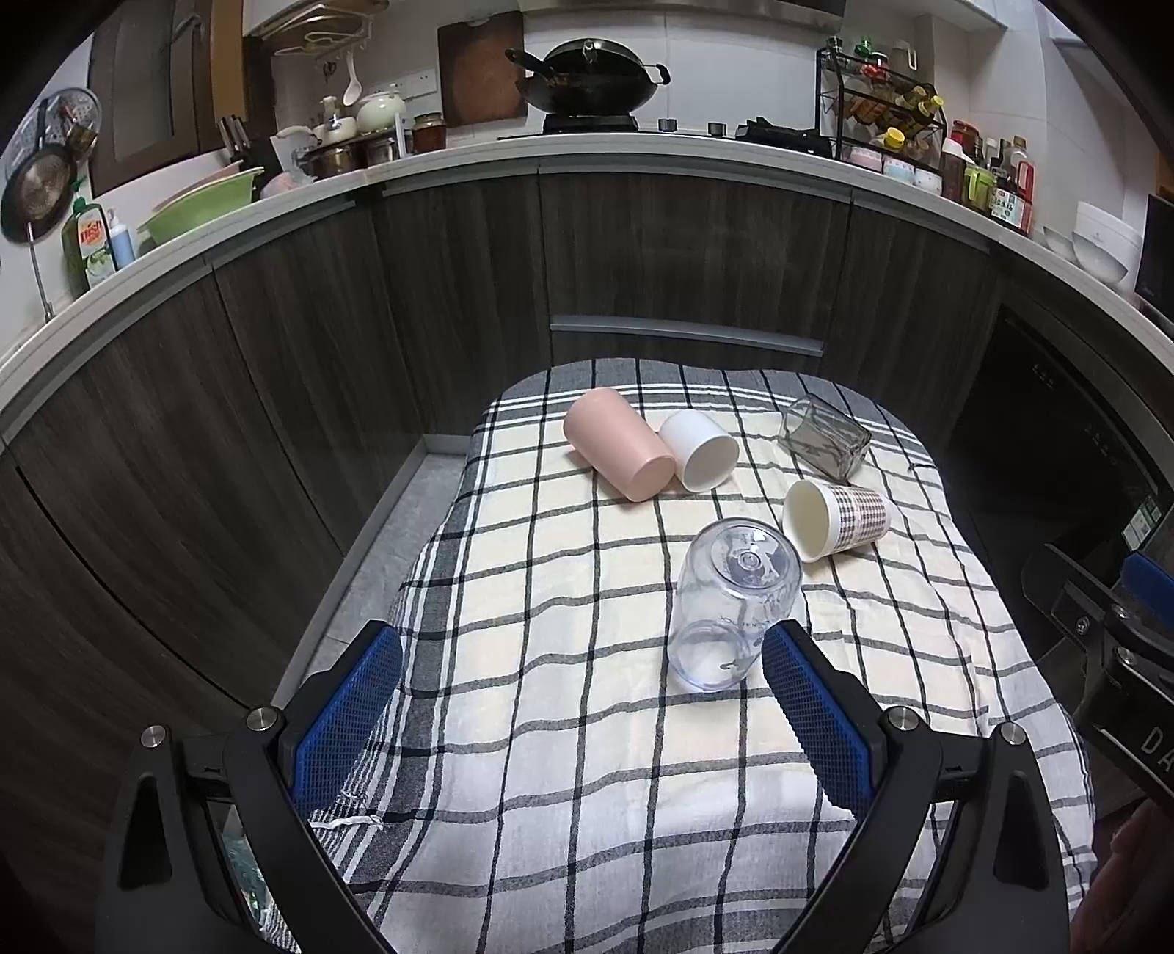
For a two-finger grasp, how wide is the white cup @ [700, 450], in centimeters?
5.8
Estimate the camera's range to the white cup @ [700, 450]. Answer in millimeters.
407
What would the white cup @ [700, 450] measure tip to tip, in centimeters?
8.5
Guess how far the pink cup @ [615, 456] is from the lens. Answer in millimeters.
414
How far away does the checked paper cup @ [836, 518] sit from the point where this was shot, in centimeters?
33.3
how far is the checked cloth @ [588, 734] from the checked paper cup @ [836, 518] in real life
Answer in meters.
0.259
